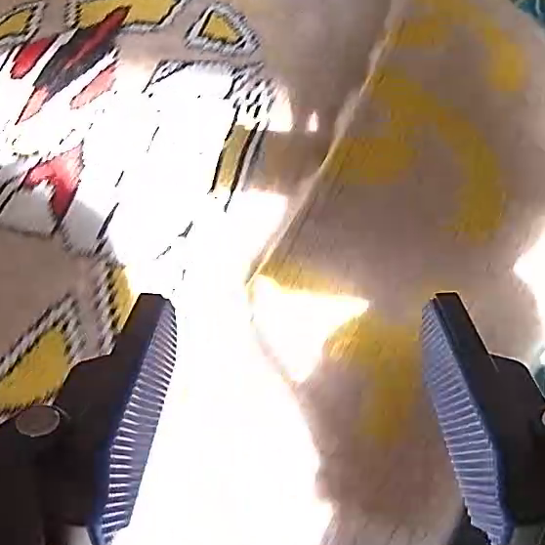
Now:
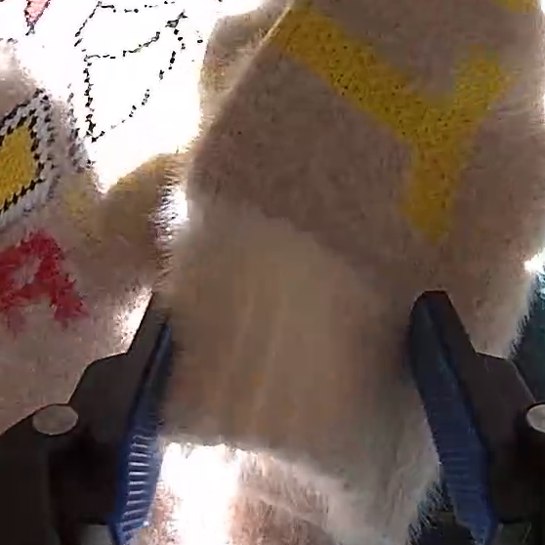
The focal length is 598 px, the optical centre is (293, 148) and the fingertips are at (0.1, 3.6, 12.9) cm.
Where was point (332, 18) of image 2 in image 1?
[316, 264]
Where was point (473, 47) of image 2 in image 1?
[440, 280]
